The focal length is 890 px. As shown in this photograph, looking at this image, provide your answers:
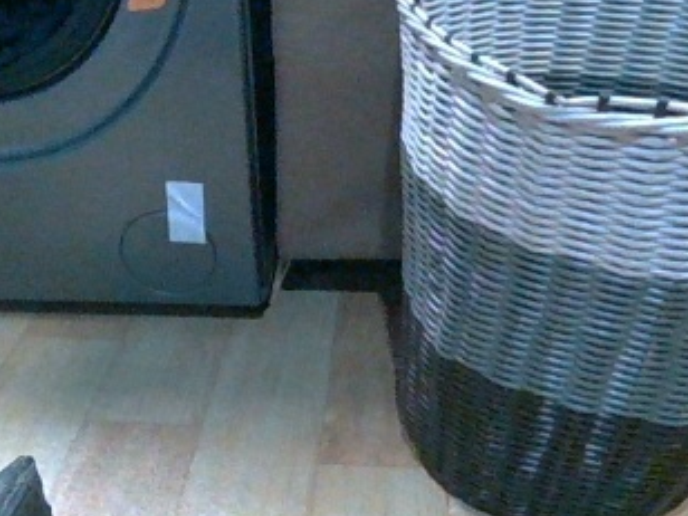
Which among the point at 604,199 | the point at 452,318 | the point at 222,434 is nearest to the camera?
the point at 604,199

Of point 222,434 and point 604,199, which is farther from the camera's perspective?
point 222,434

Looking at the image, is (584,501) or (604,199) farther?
(584,501)

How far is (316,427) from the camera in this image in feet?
3.015

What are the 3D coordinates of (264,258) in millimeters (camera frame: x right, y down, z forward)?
(-96, 0, 1071)

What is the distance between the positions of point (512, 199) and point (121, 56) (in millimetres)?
454

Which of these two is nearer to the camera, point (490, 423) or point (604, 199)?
point (604, 199)

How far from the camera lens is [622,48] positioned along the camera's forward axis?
873 mm

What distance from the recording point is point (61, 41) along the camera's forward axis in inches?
35.16

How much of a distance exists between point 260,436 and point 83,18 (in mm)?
455

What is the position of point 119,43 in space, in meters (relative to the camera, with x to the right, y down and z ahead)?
(-0.223, -0.213, 0.881)

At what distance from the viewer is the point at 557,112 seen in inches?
22.90

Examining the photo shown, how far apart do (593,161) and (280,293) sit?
59.5cm

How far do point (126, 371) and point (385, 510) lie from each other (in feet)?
1.136

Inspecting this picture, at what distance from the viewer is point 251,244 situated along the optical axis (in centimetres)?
101.6

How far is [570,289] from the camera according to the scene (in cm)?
65.0

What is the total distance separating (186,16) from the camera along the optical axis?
863 mm

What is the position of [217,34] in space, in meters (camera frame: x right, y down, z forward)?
(-0.124, -0.220, 0.875)

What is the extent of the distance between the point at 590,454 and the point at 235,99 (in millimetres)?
488

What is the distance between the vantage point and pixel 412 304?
2.555 feet

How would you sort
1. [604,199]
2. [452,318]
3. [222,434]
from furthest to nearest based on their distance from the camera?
[222,434]
[452,318]
[604,199]

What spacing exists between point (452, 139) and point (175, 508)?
1.421 feet

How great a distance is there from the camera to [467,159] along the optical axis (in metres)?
0.651
